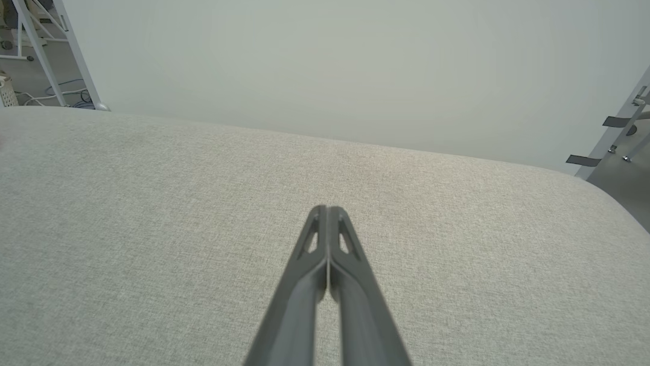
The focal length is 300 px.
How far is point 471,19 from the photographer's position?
1.682ft

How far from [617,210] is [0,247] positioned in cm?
68.9

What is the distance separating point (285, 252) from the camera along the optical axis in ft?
0.864

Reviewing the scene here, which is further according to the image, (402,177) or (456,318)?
(402,177)

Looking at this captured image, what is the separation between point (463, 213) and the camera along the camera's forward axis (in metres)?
0.330

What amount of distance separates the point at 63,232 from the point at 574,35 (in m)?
0.769

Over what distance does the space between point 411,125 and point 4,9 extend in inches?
108.52

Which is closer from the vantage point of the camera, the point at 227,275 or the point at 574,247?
the point at 227,275

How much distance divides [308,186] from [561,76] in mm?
534

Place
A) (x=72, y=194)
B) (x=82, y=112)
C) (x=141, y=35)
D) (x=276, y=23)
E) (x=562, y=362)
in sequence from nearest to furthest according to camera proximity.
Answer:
(x=562, y=362) → (x=72, y=194) → (x=82, y=112) → (x=276, y=23) → (x=141, y=35)

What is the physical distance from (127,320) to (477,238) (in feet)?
1.038

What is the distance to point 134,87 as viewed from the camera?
0.714m

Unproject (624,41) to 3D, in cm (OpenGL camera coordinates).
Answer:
(50.9, 24.0, -49.0)

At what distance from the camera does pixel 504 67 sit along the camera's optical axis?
55.0 cm

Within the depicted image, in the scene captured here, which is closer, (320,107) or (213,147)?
(213,147)

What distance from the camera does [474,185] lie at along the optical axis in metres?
0.381

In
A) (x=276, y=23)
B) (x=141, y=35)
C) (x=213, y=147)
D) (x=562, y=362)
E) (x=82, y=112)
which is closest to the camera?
(x=562, y=362)

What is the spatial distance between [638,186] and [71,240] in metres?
1.746

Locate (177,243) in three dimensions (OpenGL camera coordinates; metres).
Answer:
(-0.133, -0.055, -0.260)

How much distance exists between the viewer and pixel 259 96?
0.672 meters

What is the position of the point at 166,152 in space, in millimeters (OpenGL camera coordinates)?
(-206, 39, -376)

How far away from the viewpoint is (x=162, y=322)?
8.20 inches

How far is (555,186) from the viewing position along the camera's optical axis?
406mm
